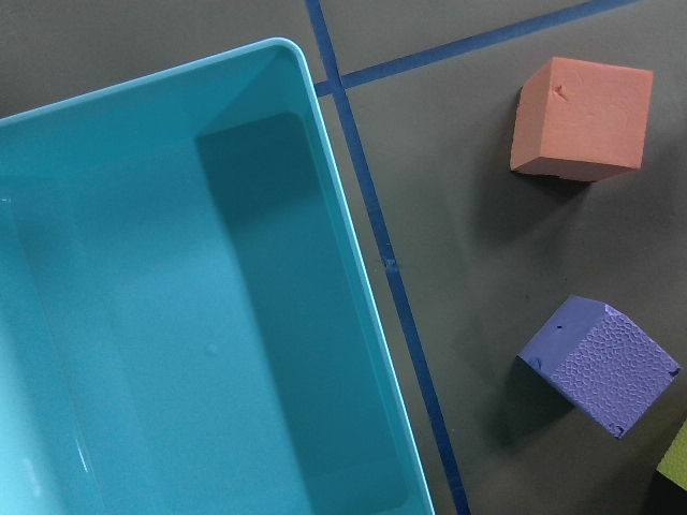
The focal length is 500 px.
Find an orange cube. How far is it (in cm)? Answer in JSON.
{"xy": [583, 112], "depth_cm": 30.4}
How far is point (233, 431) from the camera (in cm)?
36.9
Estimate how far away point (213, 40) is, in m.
0.358
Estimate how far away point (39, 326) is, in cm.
36.0
